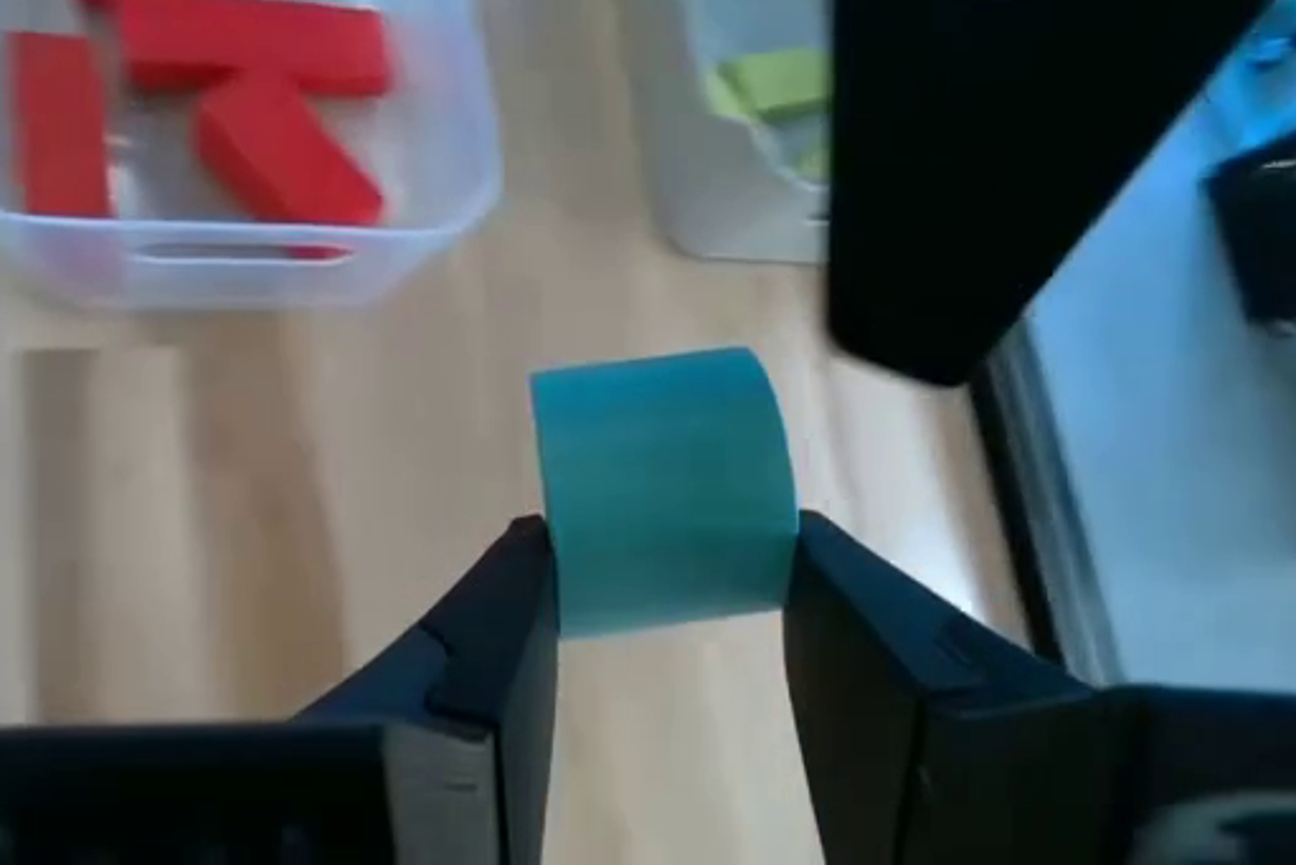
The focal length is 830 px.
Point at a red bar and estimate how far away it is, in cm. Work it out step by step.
Pixel: (270, 150)
Edges: (239, 200), (326, 130)
Apparent size = √((326 − 239)² + (200 − 130)²) = 112 px
Physical size ≈ 3.7 cm
Distance = focal length × physical size / apparent size = 830 × 3.7 / 112 = 27.4 cm
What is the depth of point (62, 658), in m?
0.233
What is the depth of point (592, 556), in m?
0.095
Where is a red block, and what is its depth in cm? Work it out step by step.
Pixel: (196, 36)
Edges: (119, 37), (387, 44)
Apparent size = √((387 − 119)² + (44 − 37)²) = 268 px
Physical size ≈ 8.9 cm
Distance = focal length × physical size / apparent size = 830 × 8.9 / 268 = 27.6 cm
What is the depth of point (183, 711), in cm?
24.4
